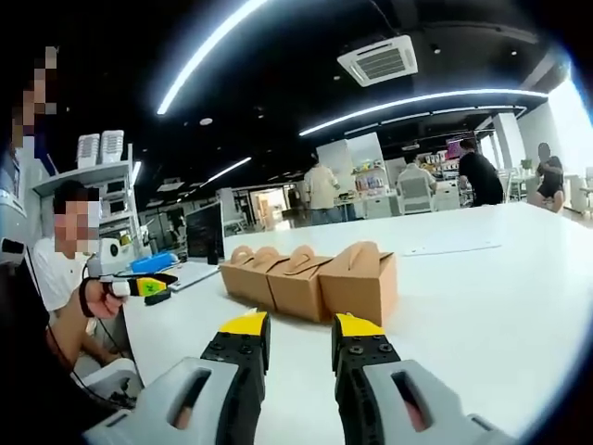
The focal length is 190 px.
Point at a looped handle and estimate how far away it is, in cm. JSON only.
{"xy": [303, 254], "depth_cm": 34.0}
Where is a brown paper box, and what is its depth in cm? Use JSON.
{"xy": [244, 275], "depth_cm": 39.0}
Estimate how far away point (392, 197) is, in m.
3.017
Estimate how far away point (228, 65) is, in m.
1.629
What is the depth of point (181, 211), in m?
4.784
